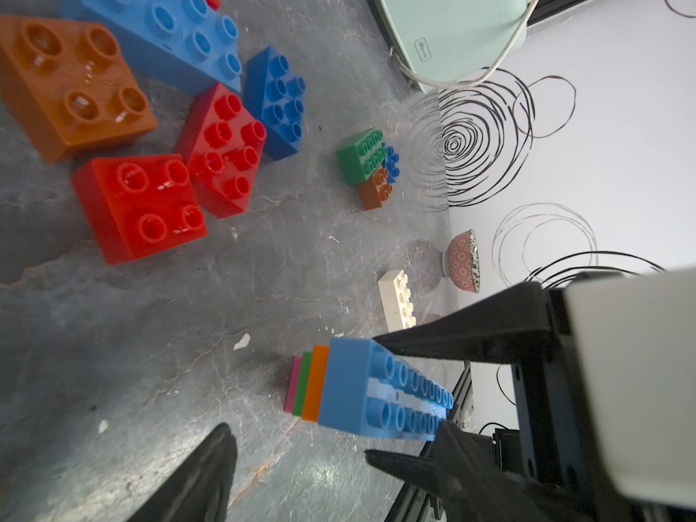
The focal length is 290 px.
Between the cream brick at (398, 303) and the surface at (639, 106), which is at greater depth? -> the surface at (639, 106)
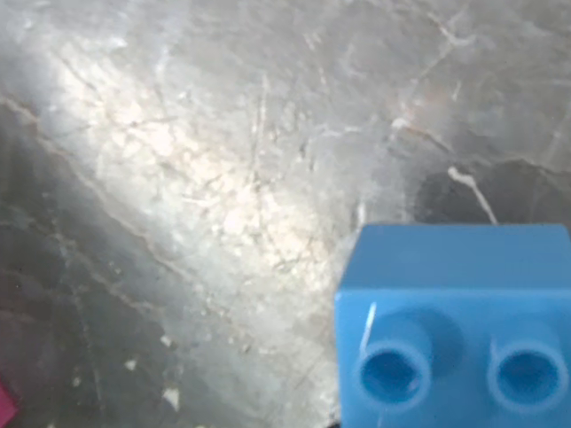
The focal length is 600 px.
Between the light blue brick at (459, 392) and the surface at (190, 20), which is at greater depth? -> the surface at (190, 20)
